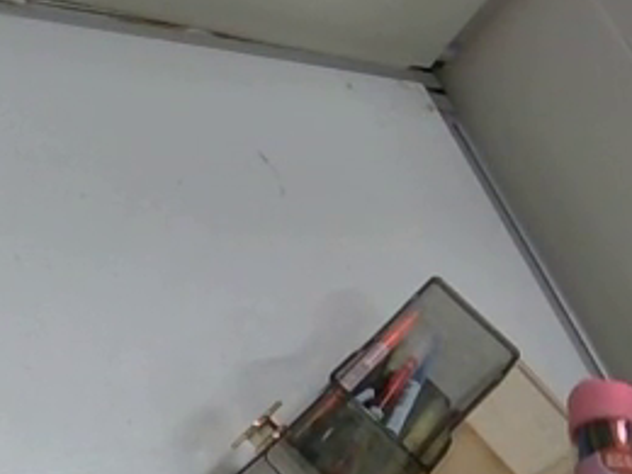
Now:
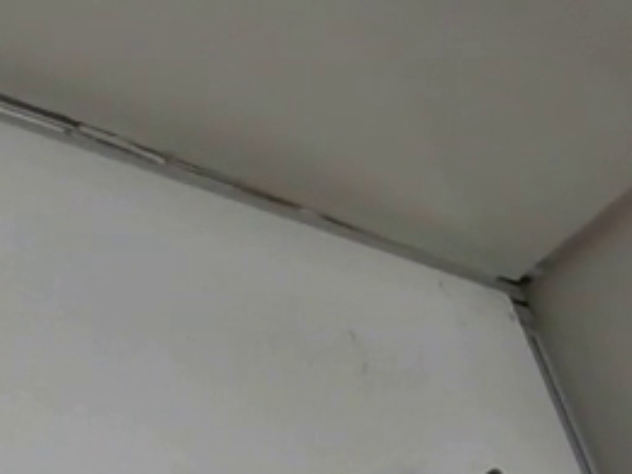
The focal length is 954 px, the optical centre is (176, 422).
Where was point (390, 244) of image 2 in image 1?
[289, 51]
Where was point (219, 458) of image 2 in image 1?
[142, 319]
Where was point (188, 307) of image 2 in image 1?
[79, 161]
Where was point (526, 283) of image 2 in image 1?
[439, 68]
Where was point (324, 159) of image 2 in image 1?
out of view
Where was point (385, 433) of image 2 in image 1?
[314, 259]
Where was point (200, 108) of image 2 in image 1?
out of view
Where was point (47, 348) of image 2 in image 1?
out of view
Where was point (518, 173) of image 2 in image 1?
out of view
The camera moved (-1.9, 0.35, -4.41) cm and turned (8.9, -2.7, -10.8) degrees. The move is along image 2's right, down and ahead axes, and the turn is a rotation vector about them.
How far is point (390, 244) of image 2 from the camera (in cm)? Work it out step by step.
Match in image 1: (289, 51)
Lens distortion: small
Without the rotation = (289, 51) rotated by (-8.9, 2.7, 10.8) degrees = (380, 240)
Parallax in x = 380 − 390 = -10 px
Pixels from centre = 380 − 176 = 204 px
Depth = (focal length × move right − pixels from centre × move ahead) ÷ parallax = (954 × (-1.9) − 204 × (-4.41)) ÷ (-10) = (-1812.6 − (-899.64)) ÷ (-10) = -912.96 ÷ (-10) = 91.3 cm
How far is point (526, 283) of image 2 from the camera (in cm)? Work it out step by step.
Match in image 1: (439, 68)
Lens distortion: small
Without the rotation = (439, 68) rotated by (-8.9, 2.7, 10.8) degrees = (523, 281)
Parallax in x = 523 − 526 = -3 px, too small to triangulate
Estimated depth ≈ 103.8 cm
